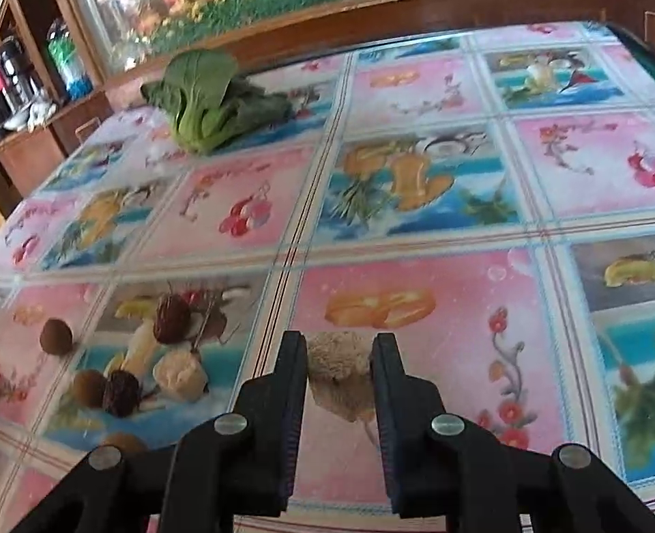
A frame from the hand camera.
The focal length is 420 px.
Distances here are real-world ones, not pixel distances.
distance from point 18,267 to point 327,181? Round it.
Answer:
33 centimetres
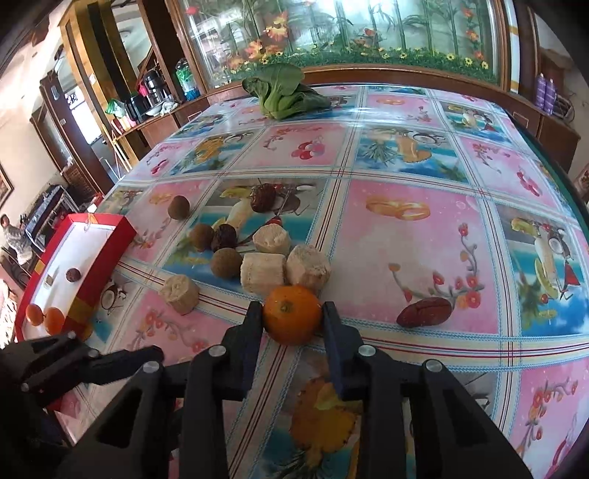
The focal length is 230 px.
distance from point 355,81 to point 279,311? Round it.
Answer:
118 centimetres
